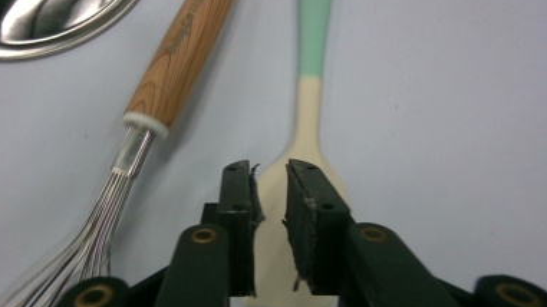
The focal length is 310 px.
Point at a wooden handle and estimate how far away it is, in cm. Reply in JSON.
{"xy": [175, 66], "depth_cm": 13.9}
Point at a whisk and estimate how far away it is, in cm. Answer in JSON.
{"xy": [79, 263], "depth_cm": 12.8}
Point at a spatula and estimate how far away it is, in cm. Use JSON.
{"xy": [276, 279], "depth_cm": 12.6}
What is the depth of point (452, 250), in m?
0.131
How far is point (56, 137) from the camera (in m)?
0.146
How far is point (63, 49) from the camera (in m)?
0.159
